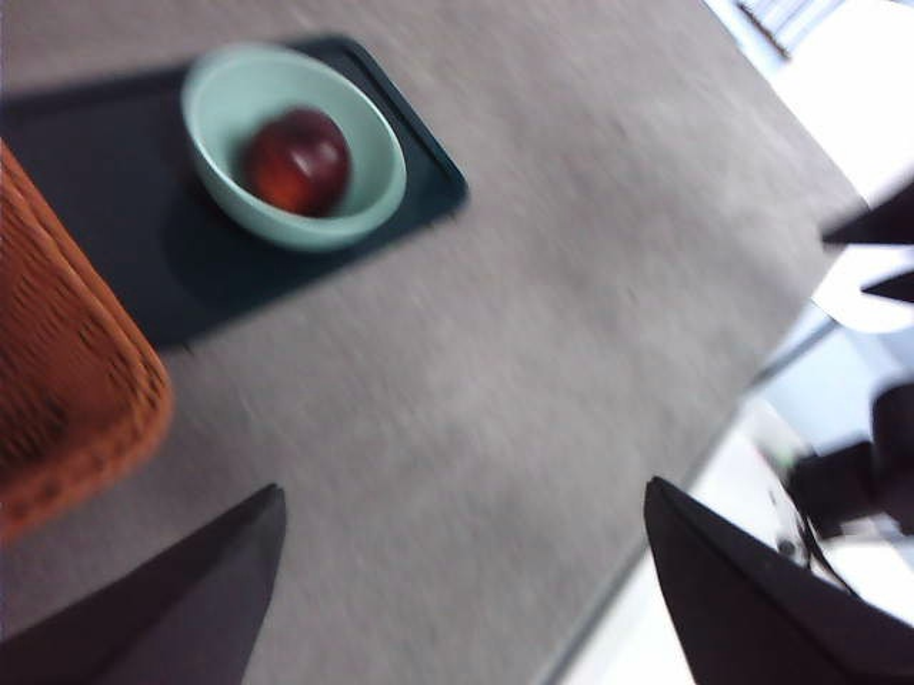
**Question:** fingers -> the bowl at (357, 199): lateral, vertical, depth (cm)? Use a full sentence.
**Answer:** My fingers reach the bowl at (357, 199) once I move 7.1 centimetres left, 1.3 centimetres up and 31.2 centimetres forward.

